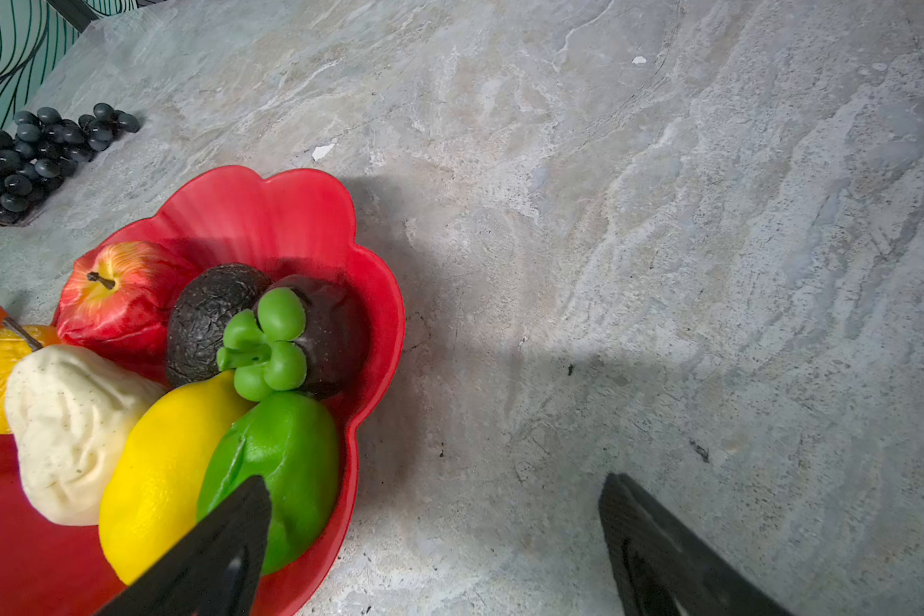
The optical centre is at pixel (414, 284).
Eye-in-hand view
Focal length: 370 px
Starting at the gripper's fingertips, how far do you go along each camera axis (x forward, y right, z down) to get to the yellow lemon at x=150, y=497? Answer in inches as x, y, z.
[2.1, -4.5, 1.2]
